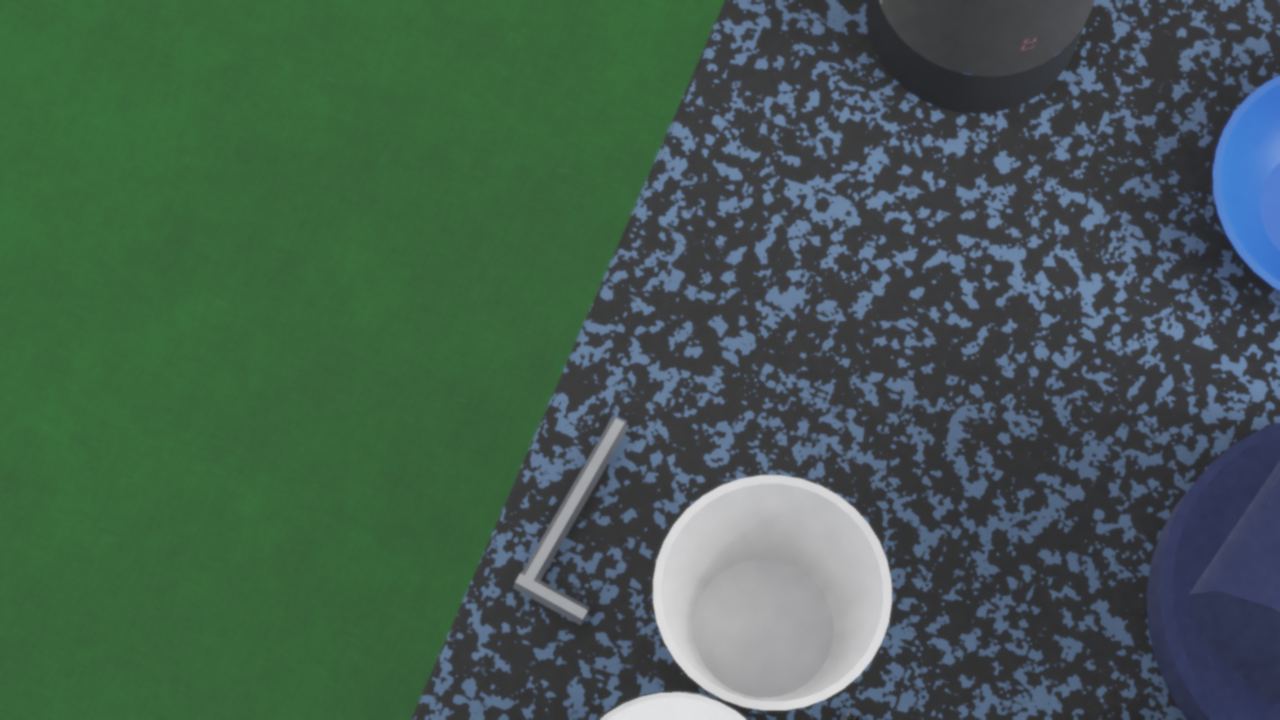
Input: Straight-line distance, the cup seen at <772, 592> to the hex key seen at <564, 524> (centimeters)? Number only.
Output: 8.4
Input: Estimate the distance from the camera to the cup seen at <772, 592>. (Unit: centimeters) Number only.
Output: 102.5
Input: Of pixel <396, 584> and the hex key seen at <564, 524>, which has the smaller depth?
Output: hex key seen at <564, 524>
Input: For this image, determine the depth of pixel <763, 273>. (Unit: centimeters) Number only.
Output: 106.5
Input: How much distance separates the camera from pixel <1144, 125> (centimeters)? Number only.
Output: 108.3
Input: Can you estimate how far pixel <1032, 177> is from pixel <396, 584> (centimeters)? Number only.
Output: 71.1
